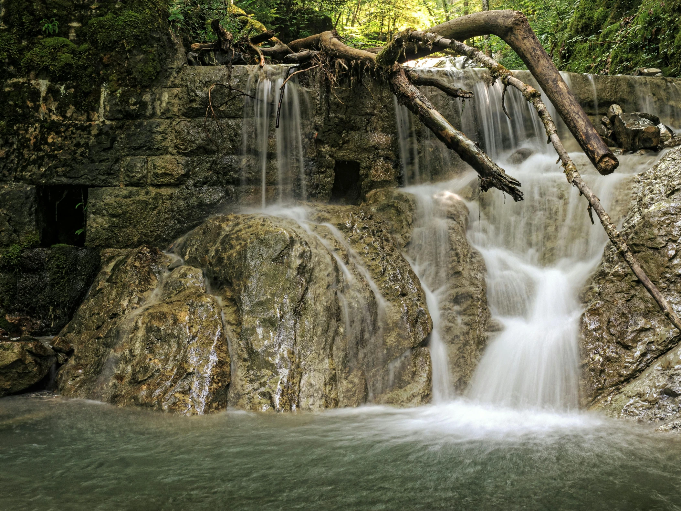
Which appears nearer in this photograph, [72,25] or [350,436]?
[350,436]

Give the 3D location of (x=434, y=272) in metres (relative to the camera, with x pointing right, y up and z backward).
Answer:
(1.06, -0.19, -5.86)

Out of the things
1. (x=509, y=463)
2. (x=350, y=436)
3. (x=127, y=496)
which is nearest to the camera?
(x=127, y=496)

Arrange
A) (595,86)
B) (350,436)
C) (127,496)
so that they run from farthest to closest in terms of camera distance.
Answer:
(595,86)
(350,436)
(127,496)

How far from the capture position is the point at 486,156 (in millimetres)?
4780

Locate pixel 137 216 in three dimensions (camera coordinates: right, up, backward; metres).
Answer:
(-2.45, 0.47, -6.25)

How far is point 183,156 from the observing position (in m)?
6.33

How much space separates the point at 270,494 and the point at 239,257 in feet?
9.05

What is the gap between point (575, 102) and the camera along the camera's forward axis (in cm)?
508

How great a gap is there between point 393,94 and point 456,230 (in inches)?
85.4

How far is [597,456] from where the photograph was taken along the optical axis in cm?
328

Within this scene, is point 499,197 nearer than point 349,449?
No

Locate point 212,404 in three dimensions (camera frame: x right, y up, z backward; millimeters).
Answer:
(-1068, -1245, -4327)

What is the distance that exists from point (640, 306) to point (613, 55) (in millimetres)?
7495

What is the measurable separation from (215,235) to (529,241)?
3.60 meters

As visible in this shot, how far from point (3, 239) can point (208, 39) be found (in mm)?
3814

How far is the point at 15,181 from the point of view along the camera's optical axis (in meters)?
6.16

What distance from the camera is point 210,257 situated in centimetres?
543

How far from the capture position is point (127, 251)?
6.23 m

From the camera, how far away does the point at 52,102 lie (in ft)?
20.4

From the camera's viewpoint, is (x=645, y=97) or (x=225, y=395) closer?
(x=225, y=395)

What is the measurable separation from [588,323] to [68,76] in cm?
639

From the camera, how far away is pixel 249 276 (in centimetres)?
496
